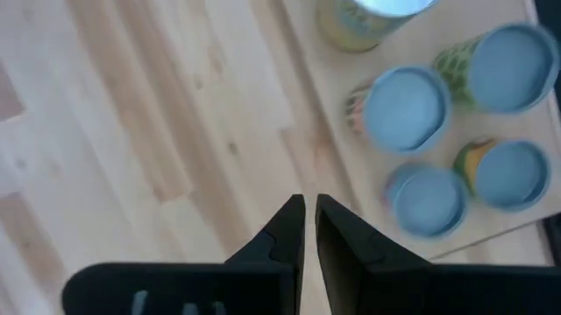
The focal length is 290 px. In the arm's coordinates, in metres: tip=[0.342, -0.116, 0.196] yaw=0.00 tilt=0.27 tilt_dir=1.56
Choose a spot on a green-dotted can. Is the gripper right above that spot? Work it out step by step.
Green-dotted can: pixel (497, 68)
Going straight down, the gripper lands at: (292, 159)
Offset right in the picture ≈ 0.146 m
Offset up in the picture ≈ 0.077 m
Picture right, in the arm's axes = (cos(yaw), sin(yaw)) = (cos(0.00), sin(0.00)) = (1.000, 0.000)
Picture up, in the arm's axes = (-sin(yaw), cos(yaw)) = (0.000, 1.000)
Move = offset right · picture right + offset up · picture up = 0.146 · (1.000, 0.000) + 0.077 · (0.000, 1.000) = (0.146, 0.077) m
New position = tip + move = (0.342, -0.116) + (0.146, 0.077) = (0.488, -0.039) m
Length of the move = √(0.146² + 0.077²) = 0.165 m
Lined up (within 0.02 m)? 0.165 ≥ 0.02, so no
